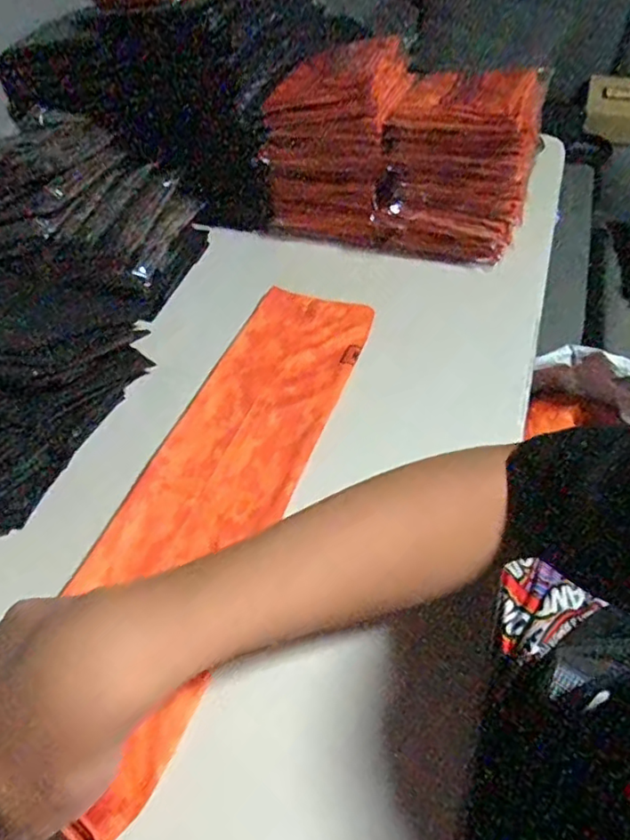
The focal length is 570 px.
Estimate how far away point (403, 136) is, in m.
0.555
